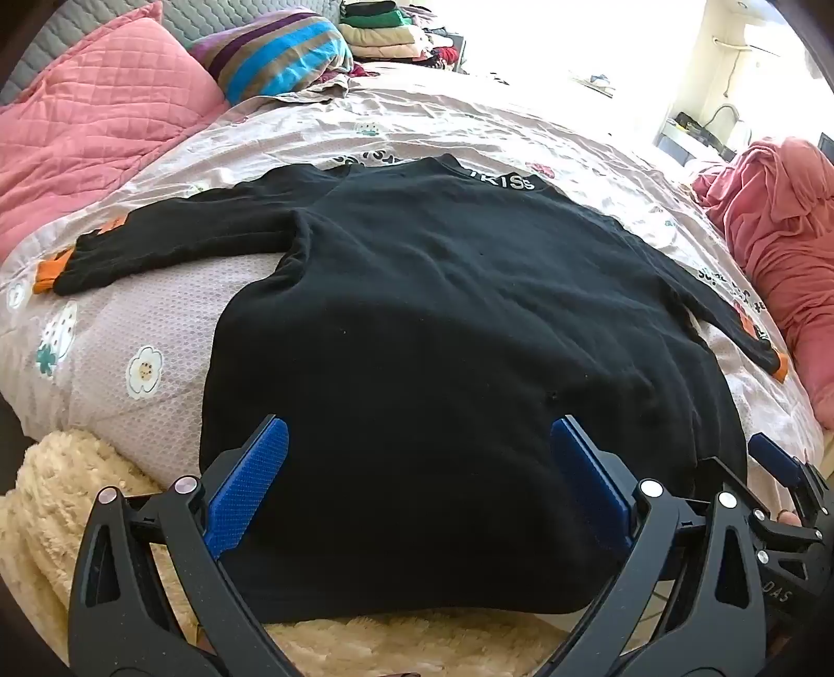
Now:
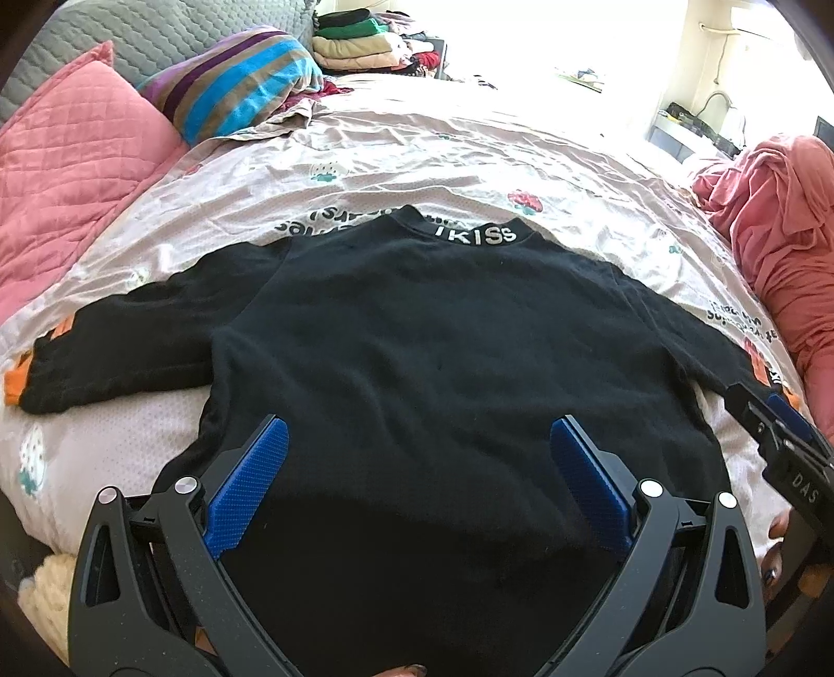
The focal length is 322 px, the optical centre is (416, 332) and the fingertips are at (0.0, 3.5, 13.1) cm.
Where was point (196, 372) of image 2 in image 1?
[272, 237]
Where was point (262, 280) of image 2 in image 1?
[329, 187]
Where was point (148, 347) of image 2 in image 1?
[219, 224]
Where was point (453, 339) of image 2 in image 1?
[488, 239]
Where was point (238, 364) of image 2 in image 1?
[319, 228]
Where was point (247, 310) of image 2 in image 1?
[319, 202]
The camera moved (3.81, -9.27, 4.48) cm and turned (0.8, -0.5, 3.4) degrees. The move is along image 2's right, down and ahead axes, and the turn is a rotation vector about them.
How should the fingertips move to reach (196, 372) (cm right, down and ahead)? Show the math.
Same point in image 1: (272, 237)
Lens distortion: too large to triangulate
Estimated depth: about 18.7 cm
Right of the camera: about -15.5 cm
Down from the camera: about 2.8 cm
From the fingertips = (right, down, depth) - fingertips = (-15.5, 2.8, 18.7) - (0.0, 3.5, 13.1) = (-15.5, -0.7, 5.6) cm
Between the fingers? no
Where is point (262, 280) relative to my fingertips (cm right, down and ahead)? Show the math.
Same point in image 1: (329, 187)
Lens distortion: too large to triangulate
Estimated depth: about 25.1 cm
Right of the camera: about -13.1 cm
Down from the camera: about -4.5 cm
From the fingertips = (right, down, depth) - fingertips = (-13.1, -4.5, 25.1) - (0.0, 3.5, 13.1) = (-13.1, -8.0, 12.0) cm
Between the fingers? no
